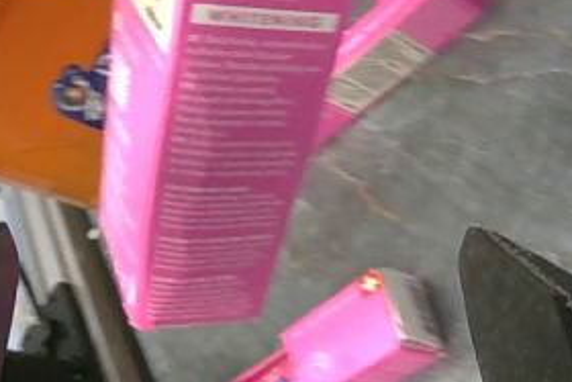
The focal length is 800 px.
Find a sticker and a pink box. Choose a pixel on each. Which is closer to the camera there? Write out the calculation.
Sticker: pixel (397, 56), depth ~ 39.4 cm
Pink box: pixel (372, 336), depth ~ 33.2 cm
Compare the depths: 33.2 < 39.4
Closer to the camera: pink box
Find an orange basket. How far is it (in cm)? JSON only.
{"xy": [1, 74], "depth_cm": 45.0}
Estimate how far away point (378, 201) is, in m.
0.397
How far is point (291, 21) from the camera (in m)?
0.148
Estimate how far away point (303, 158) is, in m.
0.169
